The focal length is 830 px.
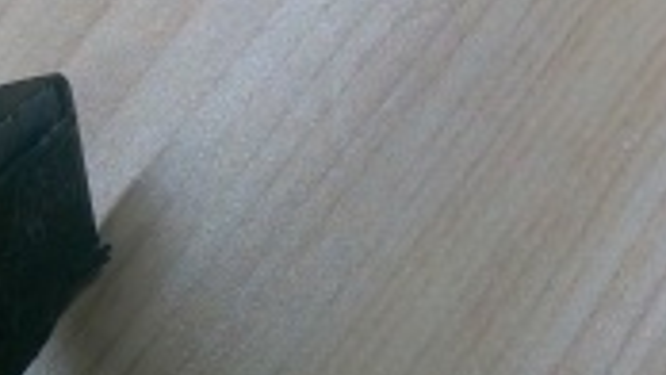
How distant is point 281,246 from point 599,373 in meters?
0.038

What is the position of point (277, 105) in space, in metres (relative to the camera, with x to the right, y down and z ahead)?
(-0.007, -0.010, 0.104)

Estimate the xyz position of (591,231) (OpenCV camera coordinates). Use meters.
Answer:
(0.030, 0.005, 0.095)

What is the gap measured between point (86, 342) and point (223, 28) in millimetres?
41

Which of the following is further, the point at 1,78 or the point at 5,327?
the point at 1,78

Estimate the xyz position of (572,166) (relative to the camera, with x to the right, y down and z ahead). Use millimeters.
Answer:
(29, -3, 97)

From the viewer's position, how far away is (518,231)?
0.314 feet

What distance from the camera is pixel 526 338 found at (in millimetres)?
92

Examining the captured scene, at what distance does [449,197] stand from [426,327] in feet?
0.051

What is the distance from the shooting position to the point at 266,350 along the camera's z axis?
0.095m

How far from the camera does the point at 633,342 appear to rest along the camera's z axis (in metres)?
0.090

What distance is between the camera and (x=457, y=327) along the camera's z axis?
0.093 metres

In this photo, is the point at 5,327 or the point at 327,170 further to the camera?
the point at 327,170

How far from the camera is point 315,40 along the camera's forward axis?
0.106 meters

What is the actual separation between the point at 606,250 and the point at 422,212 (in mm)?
22

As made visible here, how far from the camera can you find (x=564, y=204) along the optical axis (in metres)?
0.096

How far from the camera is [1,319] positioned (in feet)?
0.247

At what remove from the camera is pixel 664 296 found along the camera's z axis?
0.300ft

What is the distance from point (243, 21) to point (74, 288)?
0.127 feet
